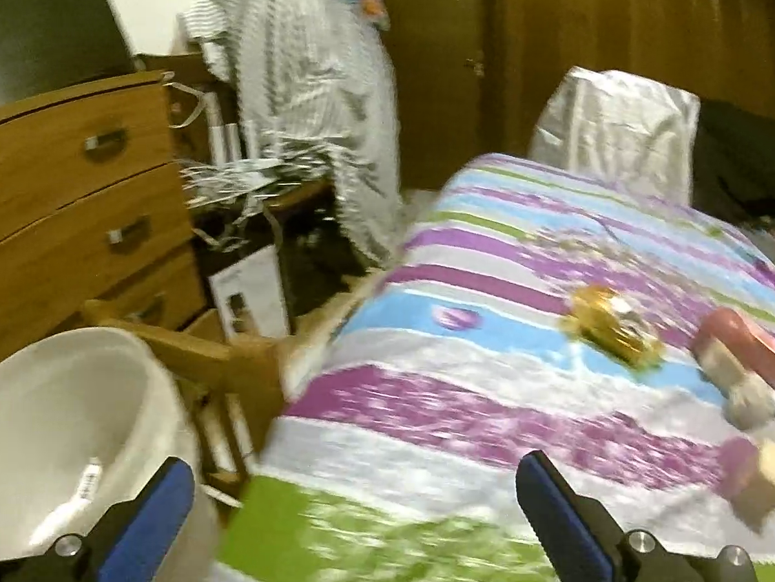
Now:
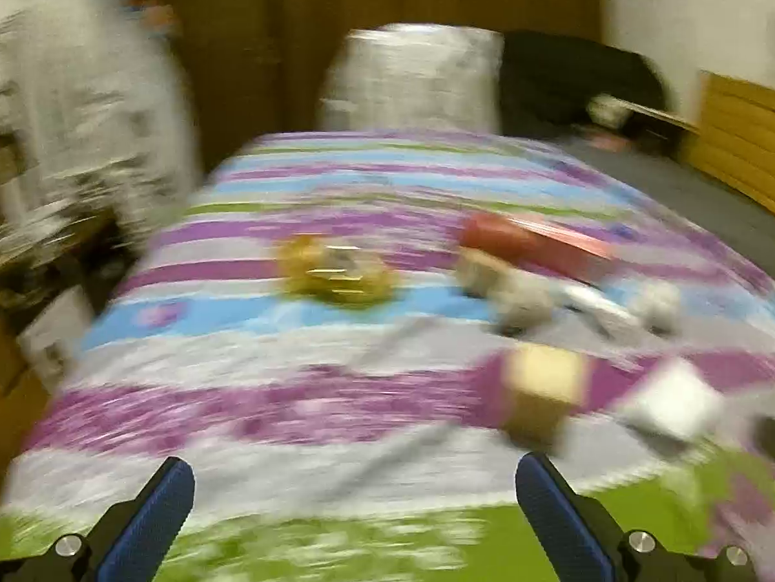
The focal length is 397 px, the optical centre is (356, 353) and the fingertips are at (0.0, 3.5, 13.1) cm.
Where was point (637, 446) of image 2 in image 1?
out of view
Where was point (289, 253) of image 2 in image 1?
[587, 300]
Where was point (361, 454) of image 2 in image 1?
[660, 499]
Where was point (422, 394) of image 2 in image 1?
[683, 458]
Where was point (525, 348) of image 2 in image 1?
[759, 442]
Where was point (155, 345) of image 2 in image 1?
[457, 348]
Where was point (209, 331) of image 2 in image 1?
[509, 350]
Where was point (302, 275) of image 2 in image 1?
[594, 323]
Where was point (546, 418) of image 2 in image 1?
[765, 501]
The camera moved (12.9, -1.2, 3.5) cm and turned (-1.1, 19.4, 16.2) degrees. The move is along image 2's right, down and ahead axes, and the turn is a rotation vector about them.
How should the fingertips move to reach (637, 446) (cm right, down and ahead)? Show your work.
In image 1: out of view, so can't triangulate
Depth ~ 19.1 cm
Right of the camera ~ 17.0 cm
Down from the camera ~ 5.6 cm
From the fingertips = (right, down, depth) - fingertips = (17.0, 5.6, 19.1) - (0.0, 3.5, 13.1) = (17.0, 2.1, 6.0) cm
If I closed now, would that point be between the fingertips? no
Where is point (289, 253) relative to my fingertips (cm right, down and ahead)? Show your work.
In image 1: (587, 300)
Lens distortion: too large to triangulate
Depth ~ 33.3 cm
Right of the camera ~ -5.8 cm
Down from the camera ~ -8.6 cm
From the fingertips = (right, down, depth) - fingertips = (-5.8, -8.6, 33.3) - (0.0, 3.5, 13.1) = (-5.8, -12.1, 20.2) cm
If I closed now, would that point be between the fingertips? no
